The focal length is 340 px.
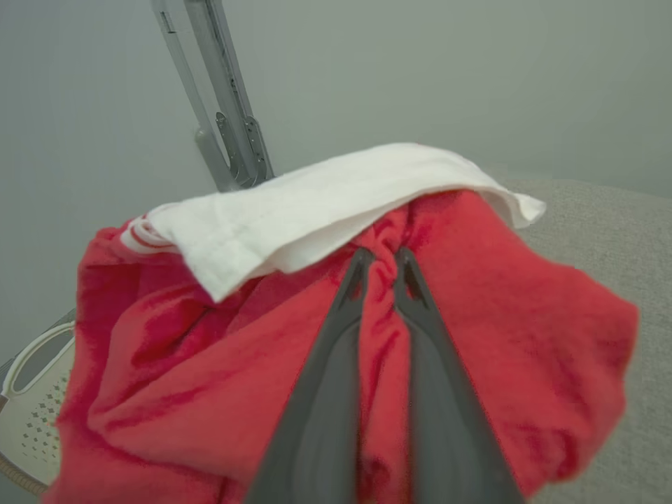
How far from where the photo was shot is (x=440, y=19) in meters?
0.49

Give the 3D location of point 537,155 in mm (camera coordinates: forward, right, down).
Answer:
(542, 343, -165)

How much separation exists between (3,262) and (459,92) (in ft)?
2.51

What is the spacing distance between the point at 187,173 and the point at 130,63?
0.745 feet

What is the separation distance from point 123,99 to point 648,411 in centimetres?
76.8

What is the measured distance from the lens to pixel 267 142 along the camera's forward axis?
86.3 centimetres

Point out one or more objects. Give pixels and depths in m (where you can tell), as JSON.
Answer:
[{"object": "cream perforated seat", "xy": [38, 414], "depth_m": 0.501}, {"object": "garment", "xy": [521, 337]}]

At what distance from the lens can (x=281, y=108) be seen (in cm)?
76.8

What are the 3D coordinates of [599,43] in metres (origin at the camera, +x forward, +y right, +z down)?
(0.405, 0.354, -0.281)

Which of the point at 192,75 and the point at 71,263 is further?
the point at 192,75

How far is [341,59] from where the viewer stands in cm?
61.8

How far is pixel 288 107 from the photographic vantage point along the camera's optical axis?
75.3cm

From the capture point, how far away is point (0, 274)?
1.807ft

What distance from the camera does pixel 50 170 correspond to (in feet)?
1.83

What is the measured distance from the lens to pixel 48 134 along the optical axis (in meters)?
0.54

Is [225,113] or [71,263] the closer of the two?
[71,263]

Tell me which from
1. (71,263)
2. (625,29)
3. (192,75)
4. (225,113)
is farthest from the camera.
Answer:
(225,113)

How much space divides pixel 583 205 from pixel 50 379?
0.71 m
